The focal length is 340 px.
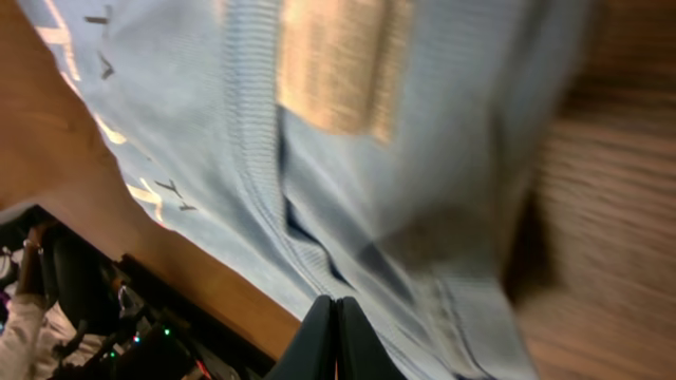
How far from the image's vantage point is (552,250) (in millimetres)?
110

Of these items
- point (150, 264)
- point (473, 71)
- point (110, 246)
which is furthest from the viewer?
point (110, 246)

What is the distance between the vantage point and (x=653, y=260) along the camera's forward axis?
9.5cm

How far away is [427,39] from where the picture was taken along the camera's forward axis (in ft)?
0.222

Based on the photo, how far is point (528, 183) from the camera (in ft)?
0.335

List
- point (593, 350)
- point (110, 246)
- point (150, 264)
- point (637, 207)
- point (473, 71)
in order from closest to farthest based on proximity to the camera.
point (473, 71) → point (637, 207) → point (593, 350) → point (150, 264) → point (110, 246)

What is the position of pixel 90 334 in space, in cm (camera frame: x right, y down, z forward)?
(-103.5, 61.6, 143.4)

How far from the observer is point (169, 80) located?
11.0cm

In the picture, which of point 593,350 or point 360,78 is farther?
point 593,350

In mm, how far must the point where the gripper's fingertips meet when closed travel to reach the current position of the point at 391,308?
25

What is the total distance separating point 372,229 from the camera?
9.7cm

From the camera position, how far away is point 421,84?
72 mm

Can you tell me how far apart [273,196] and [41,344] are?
196.8 centimetres

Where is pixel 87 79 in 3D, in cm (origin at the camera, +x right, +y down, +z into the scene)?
(-10.0, -4.4, 13.7)

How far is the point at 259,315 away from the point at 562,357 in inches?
8.80

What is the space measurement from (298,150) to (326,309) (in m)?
0.044

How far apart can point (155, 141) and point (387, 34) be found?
9.9cm

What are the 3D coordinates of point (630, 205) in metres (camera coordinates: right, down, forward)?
(0.079, 0.004, 0.091)

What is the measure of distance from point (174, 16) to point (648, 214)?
0.467 feet

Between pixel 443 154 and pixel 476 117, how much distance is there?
0.035 feet

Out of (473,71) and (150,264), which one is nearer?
(473,71)

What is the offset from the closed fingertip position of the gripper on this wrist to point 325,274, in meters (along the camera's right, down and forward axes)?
(-0.003, -0.004, 0.026)

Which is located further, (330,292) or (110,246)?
(110,246)

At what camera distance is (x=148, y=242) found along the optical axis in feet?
1.204

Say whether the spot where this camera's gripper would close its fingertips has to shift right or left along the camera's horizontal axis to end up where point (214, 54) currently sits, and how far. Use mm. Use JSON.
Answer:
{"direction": "left", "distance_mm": 34}

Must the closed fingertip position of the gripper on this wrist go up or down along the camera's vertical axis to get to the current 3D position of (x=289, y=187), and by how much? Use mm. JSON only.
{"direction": "up", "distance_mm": 35}

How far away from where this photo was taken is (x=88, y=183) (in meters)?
0.381
